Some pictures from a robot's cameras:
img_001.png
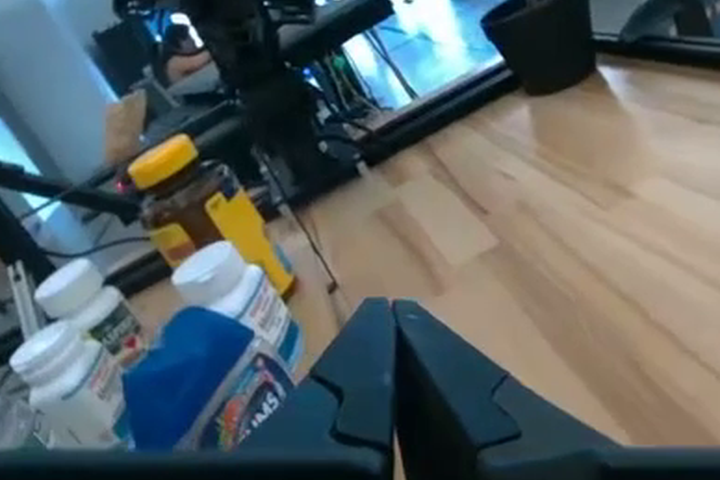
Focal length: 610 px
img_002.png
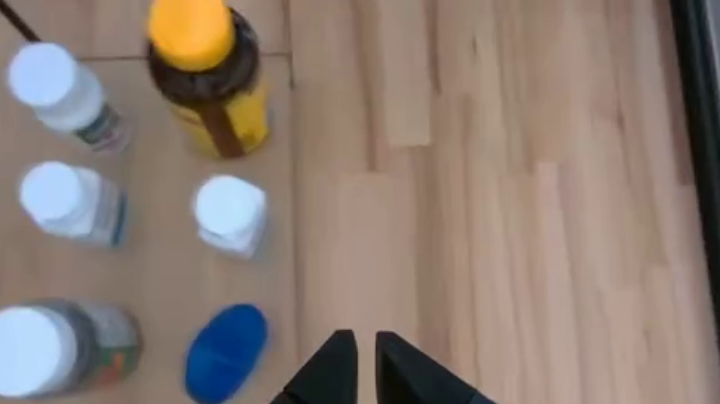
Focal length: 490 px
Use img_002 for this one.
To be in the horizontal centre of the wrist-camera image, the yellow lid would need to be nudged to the right.
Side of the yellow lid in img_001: left.
